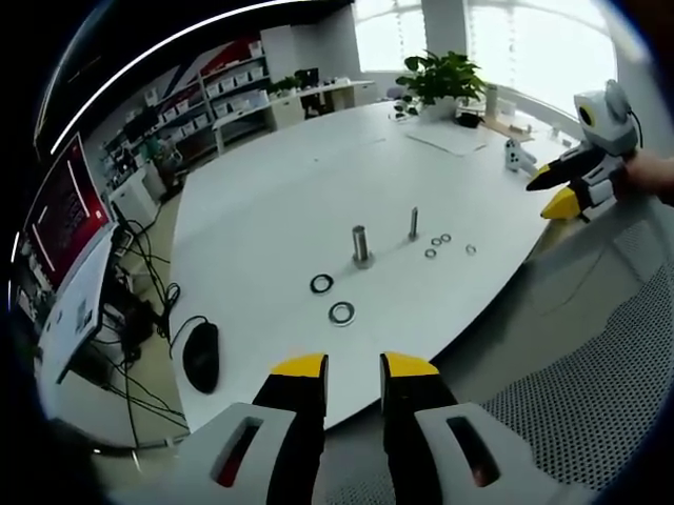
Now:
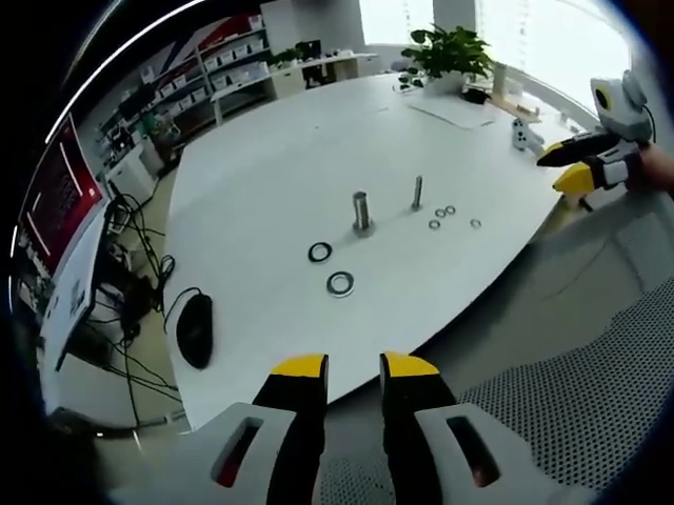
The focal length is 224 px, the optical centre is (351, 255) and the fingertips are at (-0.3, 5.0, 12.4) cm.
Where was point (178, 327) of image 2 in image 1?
[184, 353]
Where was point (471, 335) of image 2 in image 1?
[470, 356]
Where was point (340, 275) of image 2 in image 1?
[341, 305]
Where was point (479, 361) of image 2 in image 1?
[479, 381]
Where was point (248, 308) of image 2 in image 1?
[253, 337]
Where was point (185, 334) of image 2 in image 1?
[192, 360]
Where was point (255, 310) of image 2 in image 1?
[260, 339]
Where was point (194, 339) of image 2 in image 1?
[201, 365]
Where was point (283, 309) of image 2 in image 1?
[287, 338]
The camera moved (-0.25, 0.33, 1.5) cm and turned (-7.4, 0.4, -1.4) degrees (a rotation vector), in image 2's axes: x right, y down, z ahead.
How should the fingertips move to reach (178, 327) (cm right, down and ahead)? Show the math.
Same point in image 1: (184, 353)
Lens distortion: too large to triangulate
Depth by eye ≈ 23.3 cm
Right of the camera ≈ -24.5 cm
Down from the camera ≈ 10.2 cm
From the fingertips = (right, down, depth) - fingertips = (-24.5, 10.2, 23.3) - (-0.3, 5.0, 12.4) = (-24.2, 5.2, 10.9) cm
Is that point where the fingertips would close? no
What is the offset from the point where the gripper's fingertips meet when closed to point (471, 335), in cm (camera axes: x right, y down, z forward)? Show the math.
Same point in image 1: (470, 356)
Lens distortion: too large to triangulate
Depth by eye ≈ 23.1 cm
Right of the camera ≈ 14.6 cm
Down from the camera ≈ 9.6 cm
From the fingertips = (right, down, depth) - fingertips = (14.6, 9.6, 23.1) - (-0.3, 5.0, 12.4) = (14.9, 4.6, 10.7) cm
Is that point where the fingertips would close? no
